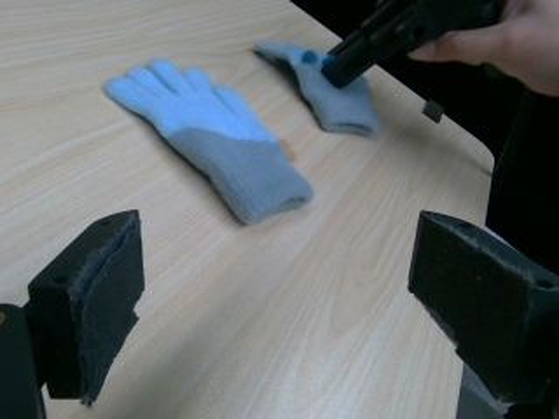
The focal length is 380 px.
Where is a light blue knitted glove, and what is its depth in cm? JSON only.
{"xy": [200, 114], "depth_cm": 22.8}
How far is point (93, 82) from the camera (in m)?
0.22
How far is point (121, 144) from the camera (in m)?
0.20
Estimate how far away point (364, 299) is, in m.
0.20
